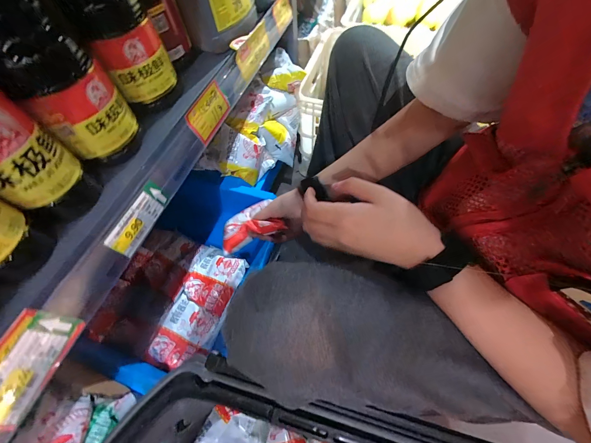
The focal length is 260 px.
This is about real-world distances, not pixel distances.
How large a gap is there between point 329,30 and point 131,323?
0.939m

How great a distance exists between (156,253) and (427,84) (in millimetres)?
588

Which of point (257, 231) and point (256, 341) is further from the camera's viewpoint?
point (257, 231)

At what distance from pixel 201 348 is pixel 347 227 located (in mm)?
419

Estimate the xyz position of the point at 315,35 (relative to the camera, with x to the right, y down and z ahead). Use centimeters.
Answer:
(5.9, -53.1, 73.6)

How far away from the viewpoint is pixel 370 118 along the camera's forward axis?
42.4 centimetres

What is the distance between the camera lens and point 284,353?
0.181 metres

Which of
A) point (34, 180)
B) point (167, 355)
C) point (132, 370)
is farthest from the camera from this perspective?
point (167, 355)

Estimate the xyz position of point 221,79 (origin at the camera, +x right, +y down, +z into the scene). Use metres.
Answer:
(-0.124, -0.241, 0.436)

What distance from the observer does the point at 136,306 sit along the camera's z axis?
20.94 inches

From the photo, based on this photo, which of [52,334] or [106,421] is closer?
[52,334]

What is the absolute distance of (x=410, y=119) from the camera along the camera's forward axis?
0.339 meters

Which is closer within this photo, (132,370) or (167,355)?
(132,370)

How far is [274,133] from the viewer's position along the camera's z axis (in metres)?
0.601

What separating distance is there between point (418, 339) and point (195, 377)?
22.2 centimetres

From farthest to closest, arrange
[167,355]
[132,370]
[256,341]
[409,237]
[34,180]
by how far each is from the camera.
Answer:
[167,355]
[132,370]
[34,180]
[409,237]
[256,341]

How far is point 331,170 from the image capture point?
382mm

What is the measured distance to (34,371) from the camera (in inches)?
9.67

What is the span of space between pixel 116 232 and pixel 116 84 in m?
0.196

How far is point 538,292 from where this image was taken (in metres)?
0.230

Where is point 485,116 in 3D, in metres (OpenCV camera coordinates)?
(0.216, -0.119, 0.292)

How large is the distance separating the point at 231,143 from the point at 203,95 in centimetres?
14.7

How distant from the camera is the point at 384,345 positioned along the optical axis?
0.665 feet
